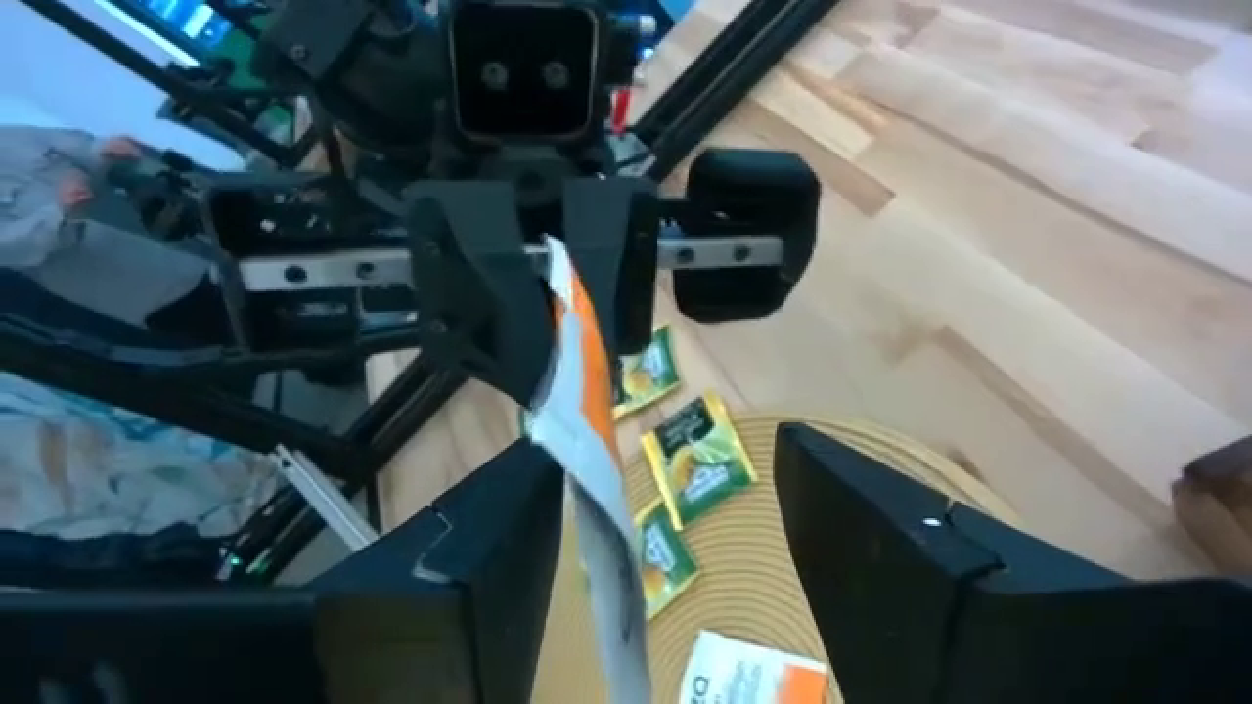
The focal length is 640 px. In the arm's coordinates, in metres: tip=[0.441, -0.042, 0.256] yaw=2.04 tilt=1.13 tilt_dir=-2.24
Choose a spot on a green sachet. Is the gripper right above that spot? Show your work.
Green sachet: pixel (693, 448)
Where the gripper would land: (683, 455)
Offset right in the picture: about -0.164 m
Offset up in the picture: about 0.141 m
Picture right, in the arm's axes = (cos(yaw), sin(yaw)) = (cos(2.04), sin(2.04)) = (-0.452, 0.892)
Picture up, in the arm's axes = (-sin(yaw), cos(yaw)) = (-0.892, -0.452)
Move = offset right * picture right + offset up * picture up = -0.164 * (-0.452, 0.892) + 0.141 * (-0.892, -0.452) = (-0.052, -0.210) m
Goal = tip + move = (0.441, -0.042) + (-0.052, -0.210) = (0.389, -0.252) m
Length of the move = sqrt((-0.052)^2 + (-0.210)^2) = 0.216 m
Lined up (within 0.02 m)? 0.216 >= 0.02, so no
